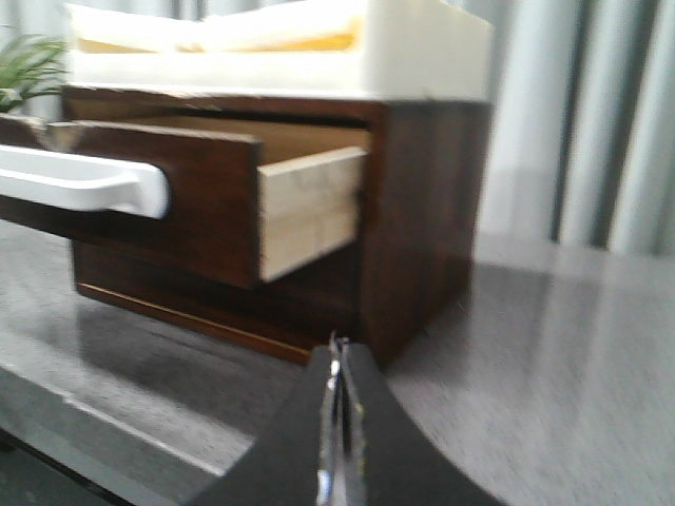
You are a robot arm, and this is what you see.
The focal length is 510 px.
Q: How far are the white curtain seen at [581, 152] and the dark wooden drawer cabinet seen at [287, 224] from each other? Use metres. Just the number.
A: 0.619
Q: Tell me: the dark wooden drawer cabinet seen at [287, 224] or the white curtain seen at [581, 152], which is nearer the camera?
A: dark wooden drawer cabinet
